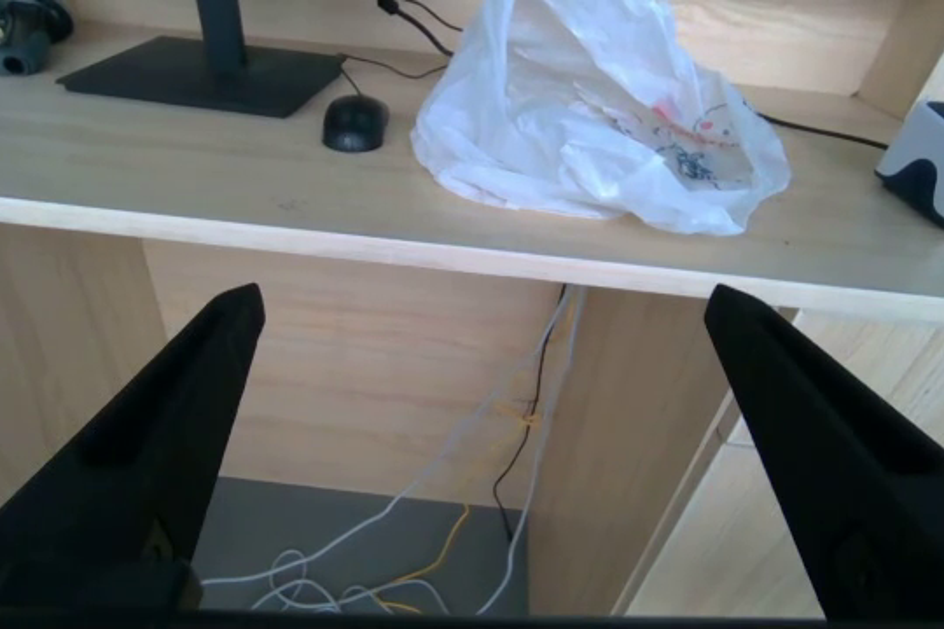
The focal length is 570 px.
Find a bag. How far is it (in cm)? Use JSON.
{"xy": [577, 123], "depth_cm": 34.7}
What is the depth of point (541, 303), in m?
0.896
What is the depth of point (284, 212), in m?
0.391
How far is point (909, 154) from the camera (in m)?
0.457
